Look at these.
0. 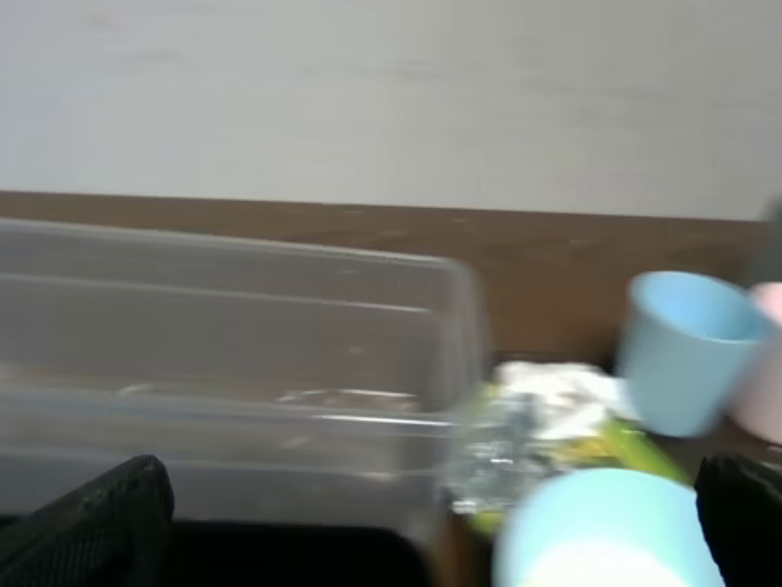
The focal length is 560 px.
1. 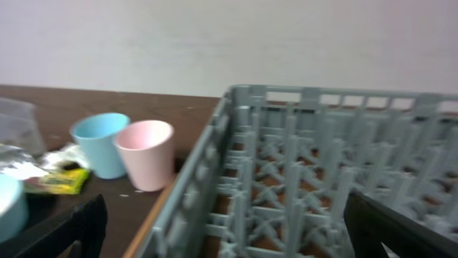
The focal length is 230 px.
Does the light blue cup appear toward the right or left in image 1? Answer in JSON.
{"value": "left"}
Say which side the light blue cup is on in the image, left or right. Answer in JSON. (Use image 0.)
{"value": "right"}
